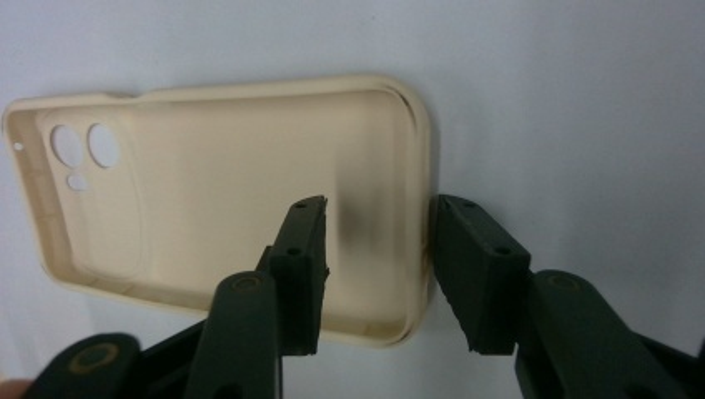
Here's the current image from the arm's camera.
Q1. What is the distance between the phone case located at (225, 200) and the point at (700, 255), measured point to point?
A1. 5.4 inches.

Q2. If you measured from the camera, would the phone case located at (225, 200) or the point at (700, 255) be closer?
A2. The point at (700, 255).

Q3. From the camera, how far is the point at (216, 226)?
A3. 5.3 inches.

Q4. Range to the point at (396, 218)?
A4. 4.3 inches.

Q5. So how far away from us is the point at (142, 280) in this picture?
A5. 6.1 inches.

